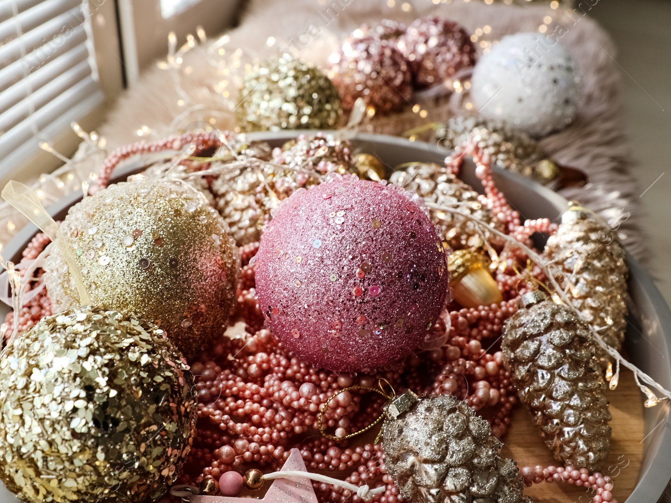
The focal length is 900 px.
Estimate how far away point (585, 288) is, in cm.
43.0
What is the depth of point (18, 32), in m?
0.57
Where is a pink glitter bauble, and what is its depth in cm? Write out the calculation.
Pixel: (350, 273)
Edges: (339, 176), (361, 371)
Size in pixels = sqrt((361 - 339)^2 + (371 - 176)^2) = 196 px
Physical size: about 8.2 cm
Distance = focal length * physical size / size in pixels = 900 * 8.2 / 196 = 37.7 cm
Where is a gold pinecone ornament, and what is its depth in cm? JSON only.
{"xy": [463, 481], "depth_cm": 34.2}
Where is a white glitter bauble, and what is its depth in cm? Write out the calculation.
Pixel: (528, 84)
Edges: (475, 66), (577, 102)
Size in pixels = sqrt((577 - 475)^2 + (102 - 66)^2) = 108 px
Physical size: about 7.6 cm
Distance = focal length * physical size / size in pixels = 900 * 7.6 / 108 = 63.3 cm
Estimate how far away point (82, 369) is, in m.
0.32
